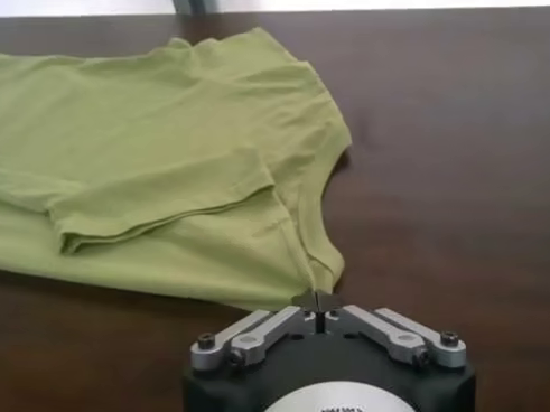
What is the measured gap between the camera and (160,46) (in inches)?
22.51

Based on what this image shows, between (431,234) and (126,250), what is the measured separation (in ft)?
0.781

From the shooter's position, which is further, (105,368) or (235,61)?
(235,61)

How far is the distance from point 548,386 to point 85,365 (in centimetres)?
28.5

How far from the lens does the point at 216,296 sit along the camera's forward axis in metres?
0.261

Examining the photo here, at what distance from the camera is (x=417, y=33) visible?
0.515 metres

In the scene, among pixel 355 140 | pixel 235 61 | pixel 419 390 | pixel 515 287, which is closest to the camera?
pixel 419 390

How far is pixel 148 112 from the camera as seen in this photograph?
43.6 cm

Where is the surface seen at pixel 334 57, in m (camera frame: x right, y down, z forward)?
(0.080, -0.197, 0.490)

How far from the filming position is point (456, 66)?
0.443 m

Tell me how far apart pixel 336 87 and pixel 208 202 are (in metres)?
0.230

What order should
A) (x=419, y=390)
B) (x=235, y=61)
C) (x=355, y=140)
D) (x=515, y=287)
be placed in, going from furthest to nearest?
(x=235, y=61) → (x=355, y=140) → (x=515, y=287) → (x=419, y=390)

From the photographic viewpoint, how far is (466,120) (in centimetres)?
37.0

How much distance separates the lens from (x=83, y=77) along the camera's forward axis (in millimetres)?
512

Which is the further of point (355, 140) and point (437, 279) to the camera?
point (355, 140)

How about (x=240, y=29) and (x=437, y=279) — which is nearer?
(x=437, y=279)

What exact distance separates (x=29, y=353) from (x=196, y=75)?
1.134 feet

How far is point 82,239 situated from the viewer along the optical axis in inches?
11.63

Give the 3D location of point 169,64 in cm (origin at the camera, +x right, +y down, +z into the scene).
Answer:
(-13.7, -18.6, 49.6)

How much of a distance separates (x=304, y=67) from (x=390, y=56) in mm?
124

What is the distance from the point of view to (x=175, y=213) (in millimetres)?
299

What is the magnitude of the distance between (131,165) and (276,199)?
0.155 meters

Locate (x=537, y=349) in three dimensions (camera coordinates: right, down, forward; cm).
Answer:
(16.1, 8.8, 21.2)
